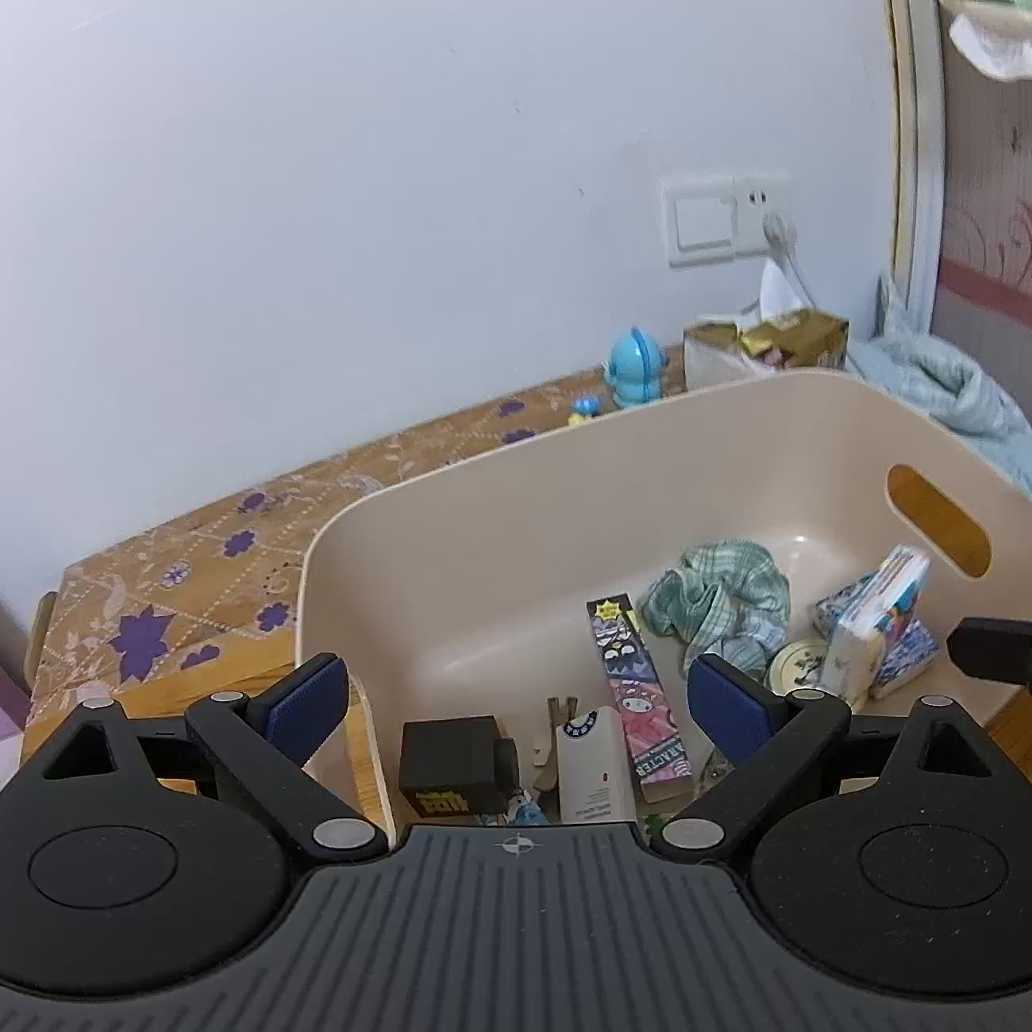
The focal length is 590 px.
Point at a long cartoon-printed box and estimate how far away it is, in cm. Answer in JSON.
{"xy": [635, 691], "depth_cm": 26.9}
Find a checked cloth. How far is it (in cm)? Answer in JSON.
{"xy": [718, 594], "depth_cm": 27.9}
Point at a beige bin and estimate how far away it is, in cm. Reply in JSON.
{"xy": [679, 445], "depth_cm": 29.9}
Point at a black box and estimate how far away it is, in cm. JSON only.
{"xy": [450, 762], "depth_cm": 22.3}
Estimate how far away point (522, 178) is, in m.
0.45
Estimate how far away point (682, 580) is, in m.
0.29
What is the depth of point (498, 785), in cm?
21.8
